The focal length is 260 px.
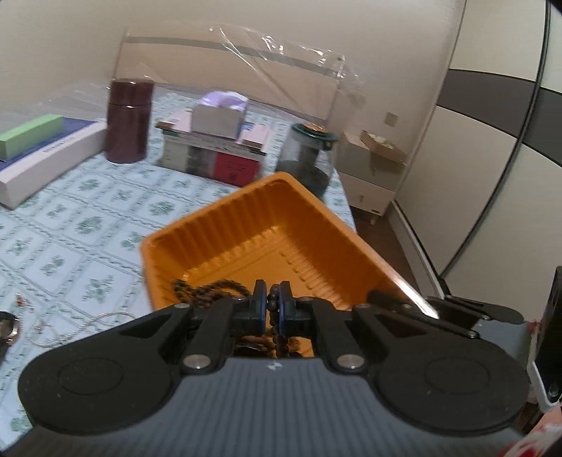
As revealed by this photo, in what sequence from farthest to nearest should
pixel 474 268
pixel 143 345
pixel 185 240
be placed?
pixel 474 268
pixel 185 240
pixel 143 345

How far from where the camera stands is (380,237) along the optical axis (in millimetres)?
1591

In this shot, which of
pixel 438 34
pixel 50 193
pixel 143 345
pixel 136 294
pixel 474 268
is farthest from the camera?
pixel 438 34

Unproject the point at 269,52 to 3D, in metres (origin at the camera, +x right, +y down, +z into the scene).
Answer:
(-0.031, -1.045, 1.371)

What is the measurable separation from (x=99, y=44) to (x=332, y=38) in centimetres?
151.4

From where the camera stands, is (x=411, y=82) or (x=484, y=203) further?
(x=411, y=82)

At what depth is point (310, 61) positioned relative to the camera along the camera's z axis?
138.5cm

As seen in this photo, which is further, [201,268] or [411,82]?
[411,82]

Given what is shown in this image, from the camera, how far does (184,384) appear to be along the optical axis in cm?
5.0

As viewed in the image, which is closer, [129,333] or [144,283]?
[129,333]

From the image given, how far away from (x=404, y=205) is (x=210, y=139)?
157.4 cm

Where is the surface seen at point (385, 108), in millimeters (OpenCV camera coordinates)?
(754, -783, 1555)

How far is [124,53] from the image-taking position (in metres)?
1.35

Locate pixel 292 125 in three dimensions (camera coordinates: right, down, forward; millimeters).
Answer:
(36, -196, 505)

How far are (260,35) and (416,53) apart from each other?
1.04m

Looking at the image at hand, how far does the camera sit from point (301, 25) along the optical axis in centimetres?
130.6

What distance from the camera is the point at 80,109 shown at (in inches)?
30.32

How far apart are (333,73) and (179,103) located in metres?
0.95

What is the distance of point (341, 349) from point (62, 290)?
0.32 m

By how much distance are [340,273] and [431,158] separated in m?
1.56

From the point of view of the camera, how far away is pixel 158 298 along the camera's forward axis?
230 mm

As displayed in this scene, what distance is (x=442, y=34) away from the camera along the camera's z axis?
117.2cm

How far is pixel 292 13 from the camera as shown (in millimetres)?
1261
